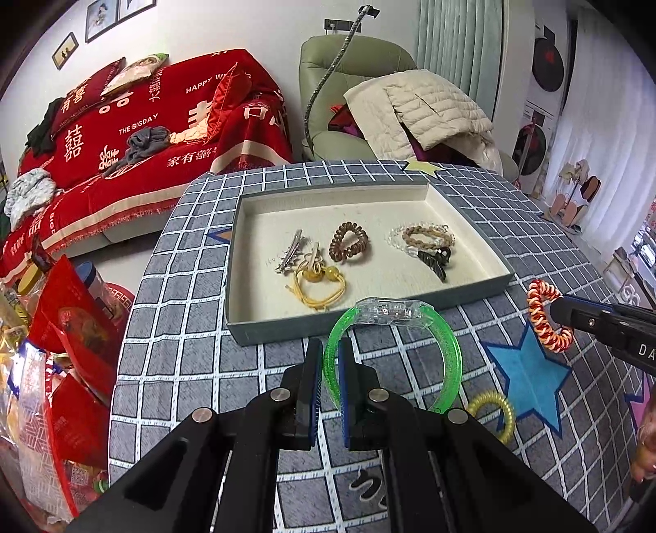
[INFO] range to the red-covered sofa at 164,123 (centimeters): 104
[INFO] range to the shallow grey tray at 383,281 (centimeters): 25
[INFO] range to point 387,365 (centimeters): 19
